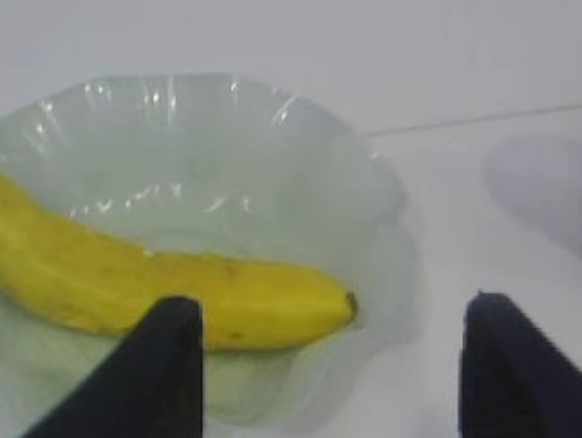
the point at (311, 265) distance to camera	0.43 m.
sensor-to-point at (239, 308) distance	0.38 m.
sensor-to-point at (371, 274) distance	0.41 m.
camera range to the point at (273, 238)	0.45 m.
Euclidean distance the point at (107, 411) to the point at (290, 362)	0.31 m.
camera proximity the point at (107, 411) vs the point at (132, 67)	The point at (107, 411).
